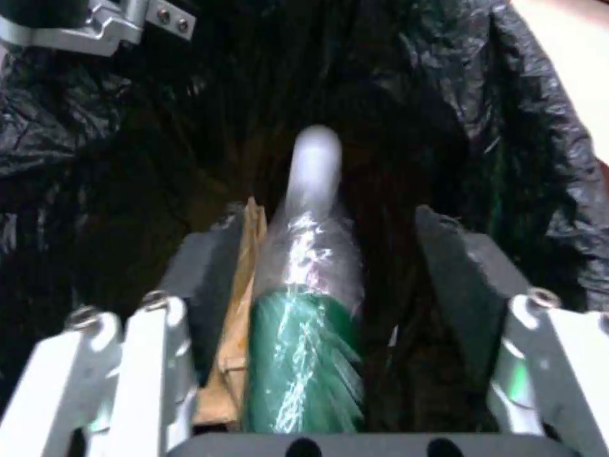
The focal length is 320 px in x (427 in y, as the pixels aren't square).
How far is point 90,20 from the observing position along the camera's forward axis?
0.132 m

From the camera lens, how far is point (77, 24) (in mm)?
129

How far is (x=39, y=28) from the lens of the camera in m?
0.123

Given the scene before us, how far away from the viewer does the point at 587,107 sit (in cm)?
51.0

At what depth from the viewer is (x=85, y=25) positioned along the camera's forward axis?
0.131m

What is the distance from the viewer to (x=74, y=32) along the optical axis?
12.9 centimetres

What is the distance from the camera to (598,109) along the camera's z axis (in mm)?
497
